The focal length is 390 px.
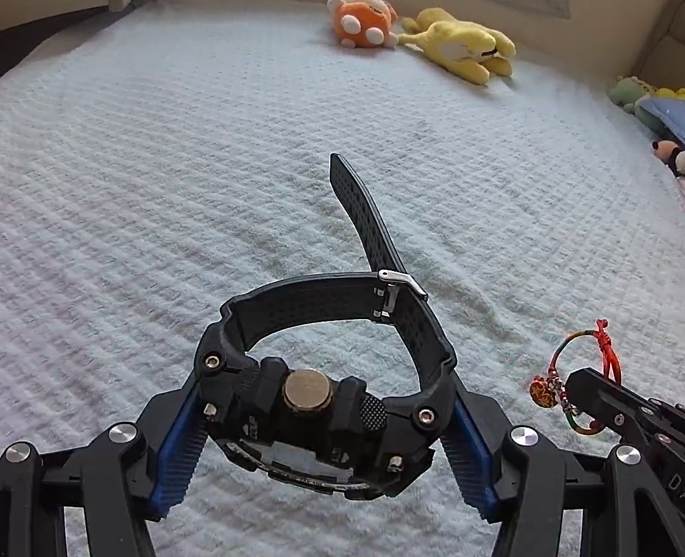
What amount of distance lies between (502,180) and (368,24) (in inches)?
16.71

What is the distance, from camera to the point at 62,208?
271 millimetres

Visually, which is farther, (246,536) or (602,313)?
(602,313)

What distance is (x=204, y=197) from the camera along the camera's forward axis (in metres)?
0.312

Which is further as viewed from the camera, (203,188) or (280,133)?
(280,133)

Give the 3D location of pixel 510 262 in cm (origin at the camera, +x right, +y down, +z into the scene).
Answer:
(15.4, -1.3, 32.8)

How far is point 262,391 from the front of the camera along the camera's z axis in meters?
0.072

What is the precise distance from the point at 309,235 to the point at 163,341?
141mm

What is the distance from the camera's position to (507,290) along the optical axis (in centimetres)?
30.4

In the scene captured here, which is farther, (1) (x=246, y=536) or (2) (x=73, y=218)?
(2) (x=73, y=218)

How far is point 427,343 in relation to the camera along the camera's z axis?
105 mm

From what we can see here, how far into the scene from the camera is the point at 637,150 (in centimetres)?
66.8

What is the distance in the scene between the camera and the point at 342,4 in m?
0.598

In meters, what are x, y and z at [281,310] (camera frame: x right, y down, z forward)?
(-0.018, 0.009, 0.112)

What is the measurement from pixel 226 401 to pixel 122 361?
0.175m

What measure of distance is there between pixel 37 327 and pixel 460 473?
0.273 meters

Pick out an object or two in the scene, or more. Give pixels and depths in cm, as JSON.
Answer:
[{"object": "black wristwatch", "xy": [317, 412], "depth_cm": 6.8}, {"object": "pale blue bedspread", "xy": [198, 155], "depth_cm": 34.6}]

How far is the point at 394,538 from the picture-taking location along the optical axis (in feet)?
0.571
